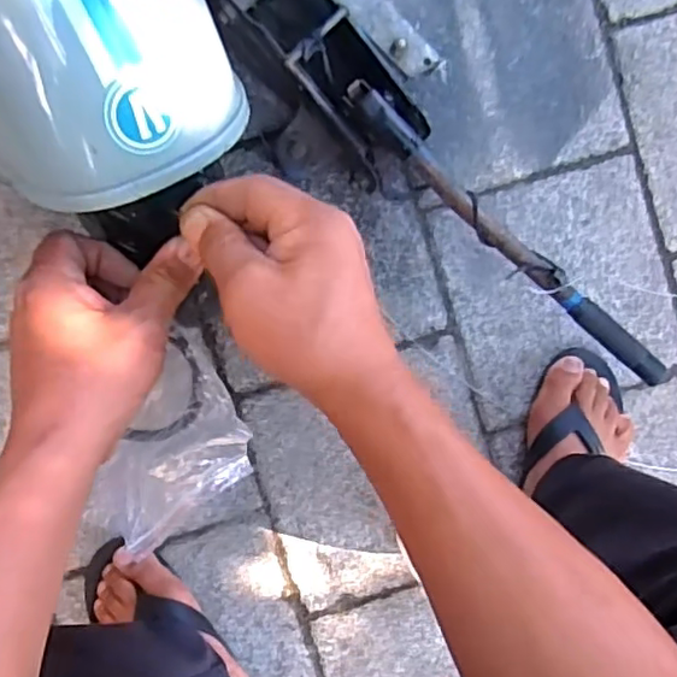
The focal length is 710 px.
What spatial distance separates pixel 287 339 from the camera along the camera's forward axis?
35.2 cm

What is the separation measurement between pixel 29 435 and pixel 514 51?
2.152 feet

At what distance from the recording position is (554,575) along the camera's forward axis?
11.50 inches

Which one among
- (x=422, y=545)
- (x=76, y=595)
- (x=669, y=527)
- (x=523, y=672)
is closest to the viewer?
(x=523, y=672)

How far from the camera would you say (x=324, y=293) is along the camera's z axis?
0.352 metres

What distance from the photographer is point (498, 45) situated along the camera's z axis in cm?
78.5

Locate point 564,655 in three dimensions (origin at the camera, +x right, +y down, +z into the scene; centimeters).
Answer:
(9.1, 12.9, 27.7)

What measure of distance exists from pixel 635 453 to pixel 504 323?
0.210m

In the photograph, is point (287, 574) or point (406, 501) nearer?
point (406, 501)

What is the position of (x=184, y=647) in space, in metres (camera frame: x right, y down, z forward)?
(-0.142, 0.287, 0.632)

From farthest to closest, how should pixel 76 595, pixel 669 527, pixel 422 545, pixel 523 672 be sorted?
pixel 76 595, pixel 669 527, pixel 422 545, pixel 523 672

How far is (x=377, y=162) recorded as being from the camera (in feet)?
2.324

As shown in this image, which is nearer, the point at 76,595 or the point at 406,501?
the point at 406,501

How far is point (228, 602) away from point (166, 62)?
574mm

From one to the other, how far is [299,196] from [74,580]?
0.554 m

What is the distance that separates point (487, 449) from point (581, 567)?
0.484m

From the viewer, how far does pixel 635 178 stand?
792 mm

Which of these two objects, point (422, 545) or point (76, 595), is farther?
point (76, 595)

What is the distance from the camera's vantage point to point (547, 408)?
0.748 metres

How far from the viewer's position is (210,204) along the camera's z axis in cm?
39.1

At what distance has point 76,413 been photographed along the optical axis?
13.77 inches

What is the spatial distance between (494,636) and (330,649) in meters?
0.507

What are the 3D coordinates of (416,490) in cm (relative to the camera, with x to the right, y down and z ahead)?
(3.6, 7.3, 33.0)
